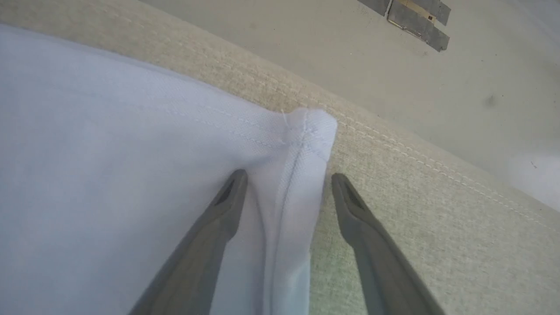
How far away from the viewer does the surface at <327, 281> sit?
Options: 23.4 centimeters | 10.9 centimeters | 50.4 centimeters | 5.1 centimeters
10.9 centimeters
